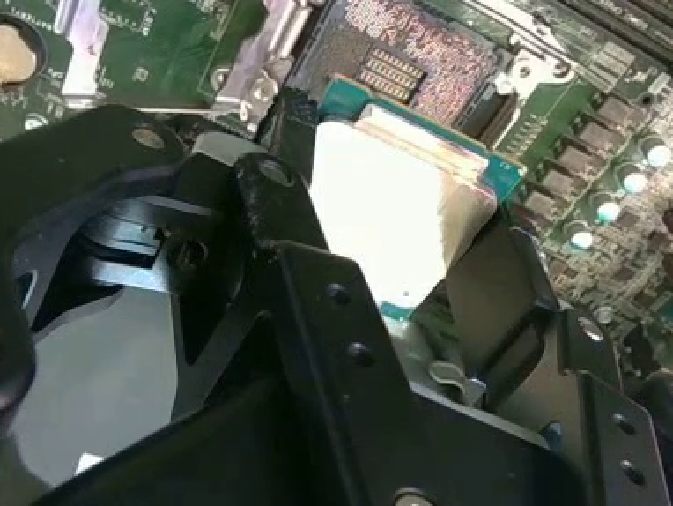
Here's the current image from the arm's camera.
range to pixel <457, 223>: 14.9cm
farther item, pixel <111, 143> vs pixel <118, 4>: pixel <118, 4>
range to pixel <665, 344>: 28.7cm
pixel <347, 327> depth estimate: 8.1cm
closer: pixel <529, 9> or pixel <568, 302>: pixel <529, 9>
